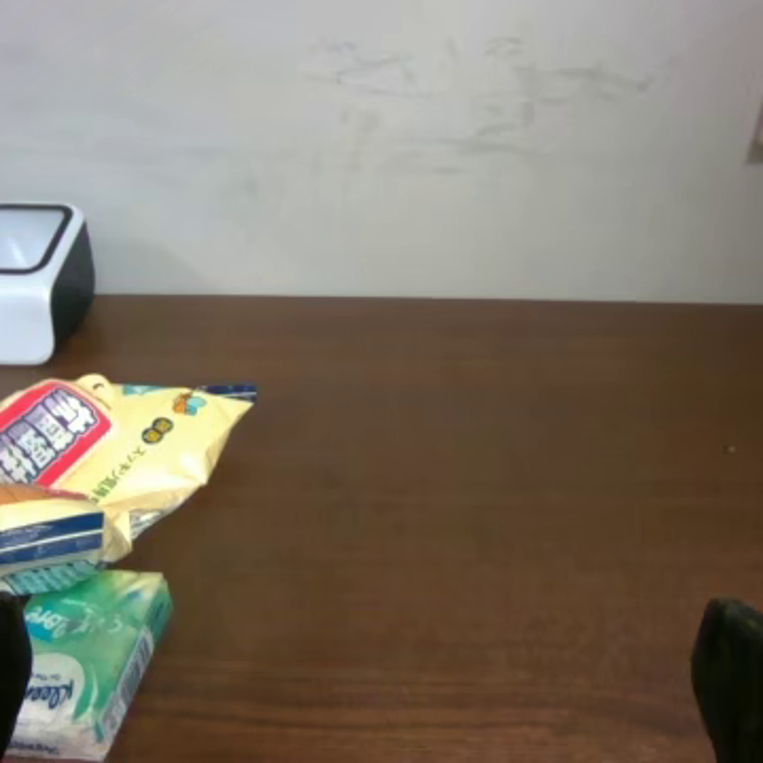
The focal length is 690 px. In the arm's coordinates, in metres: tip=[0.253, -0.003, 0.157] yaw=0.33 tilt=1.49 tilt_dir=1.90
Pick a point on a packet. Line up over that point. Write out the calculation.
Packet: at (94, 624)
Spot straight below the gripper: below the picture
Gap right in the picture ≈ -0.103 m
Gap up in the picture ≈ 0.122 m
Picture right, in the arm's axes = (cos(yaw), sin(yaw)) = (cos(0.33), sin(0.33)) = (0.946, 0.324)
Picture up, in the arm's axes = (-sin(yaw), cos(yaw)) = (-0.324, 0.946)
Move = gap right × picture right + gap up × picture up = -0.103 × (0.946, 0.324) + 0.122 × (-0.324, 0.946) = (-0.137, 0.082) m
Goal = tip + move = (0.253, -0.003) + (-0.137, 0.082) = (0.116, 0.079) m
Length of the move = √((-0.137)² + 0.082²) = 0.160 m
Lined up before moving (within 0.02 m)? 0.160 ≥ 0.02, so no
